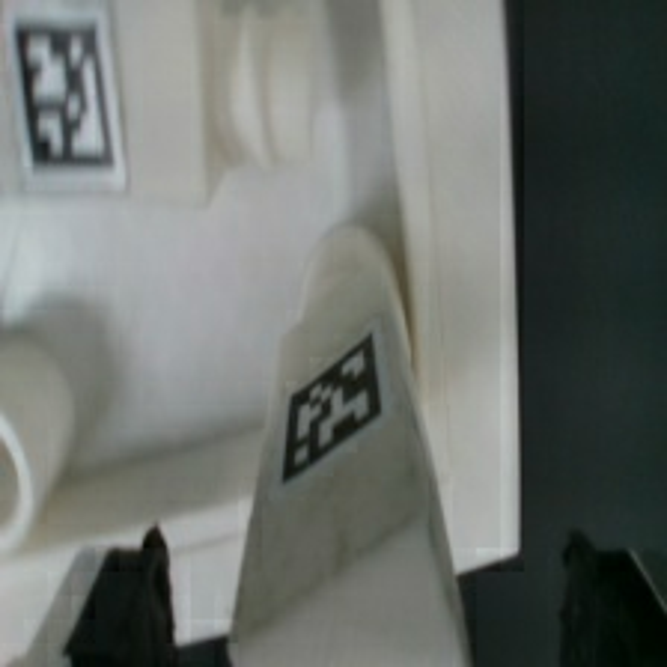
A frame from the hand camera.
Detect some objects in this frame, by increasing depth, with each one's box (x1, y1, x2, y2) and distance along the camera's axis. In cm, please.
- white plastic part: [229, 229, 470, 667]; 6.6 cm
- white plastic part: [0, 0, 316, 202]; 11.1 cm
- white plastic tube: [0, 339, 74, 554]; 14.5 cm
- white plastic tray: [0, 0, 518, 664]; 15.4 cm

